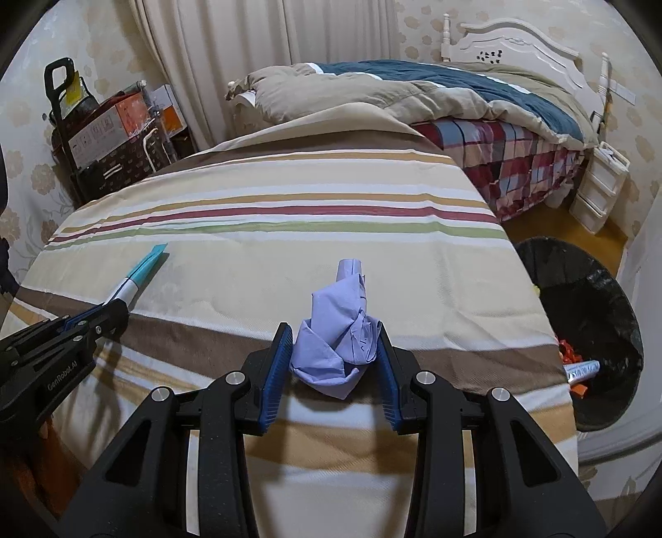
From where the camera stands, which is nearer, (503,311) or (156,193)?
(503,311)

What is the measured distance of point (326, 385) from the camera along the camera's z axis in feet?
0.33

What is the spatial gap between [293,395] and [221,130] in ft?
6.56

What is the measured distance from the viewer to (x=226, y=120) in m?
1.55

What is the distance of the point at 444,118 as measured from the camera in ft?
1.38

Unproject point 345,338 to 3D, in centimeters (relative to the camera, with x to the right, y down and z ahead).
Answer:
(0.6, 3.1, 10.8)

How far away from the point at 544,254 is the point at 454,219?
218mm

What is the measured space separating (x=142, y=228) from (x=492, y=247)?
347 mm

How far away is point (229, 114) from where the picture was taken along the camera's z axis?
1532 millimetres

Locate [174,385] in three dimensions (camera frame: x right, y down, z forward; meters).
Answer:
(-0.093, 0.070, 0.118)

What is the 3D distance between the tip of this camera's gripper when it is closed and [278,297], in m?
0.05

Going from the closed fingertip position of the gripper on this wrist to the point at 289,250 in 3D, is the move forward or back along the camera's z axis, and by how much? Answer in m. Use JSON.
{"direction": "forward", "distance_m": 0.053}

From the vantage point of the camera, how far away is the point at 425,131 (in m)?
0.40

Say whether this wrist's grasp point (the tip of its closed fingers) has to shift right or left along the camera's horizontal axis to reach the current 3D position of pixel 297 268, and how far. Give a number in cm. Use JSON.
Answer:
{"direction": "left", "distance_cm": 2.4}

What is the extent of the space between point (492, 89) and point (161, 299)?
2.748 ft

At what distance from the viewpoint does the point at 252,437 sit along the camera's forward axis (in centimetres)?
10.0

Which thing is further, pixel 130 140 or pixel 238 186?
pixel 130 140

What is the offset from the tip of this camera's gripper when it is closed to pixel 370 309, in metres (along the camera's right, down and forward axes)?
(0.021, -0.012, 0.014)

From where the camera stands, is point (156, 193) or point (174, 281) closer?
point (174, 281)

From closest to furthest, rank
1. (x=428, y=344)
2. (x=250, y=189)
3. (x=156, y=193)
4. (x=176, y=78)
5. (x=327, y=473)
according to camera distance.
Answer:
(x=327, y=473)
(x=428, y=344)
(x=250, y=189)
(x=156, y=193)
(x=176, y=78)

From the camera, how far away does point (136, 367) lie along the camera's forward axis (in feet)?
0.41

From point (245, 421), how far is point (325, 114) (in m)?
0.33

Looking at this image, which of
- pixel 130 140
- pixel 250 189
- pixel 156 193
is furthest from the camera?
pixel 130 140

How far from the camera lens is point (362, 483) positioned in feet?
0.27

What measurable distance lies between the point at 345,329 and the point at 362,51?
2.43m

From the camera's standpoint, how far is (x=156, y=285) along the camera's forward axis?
0.565ft

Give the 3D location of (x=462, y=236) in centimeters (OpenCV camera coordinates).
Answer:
(10.0, -2.4, 17.6)
